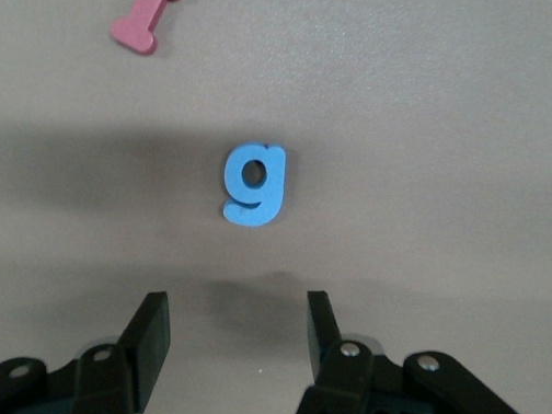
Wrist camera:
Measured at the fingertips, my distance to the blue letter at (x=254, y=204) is 4 centimeters.
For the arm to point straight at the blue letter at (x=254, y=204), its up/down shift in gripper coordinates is 4 centimeters up.
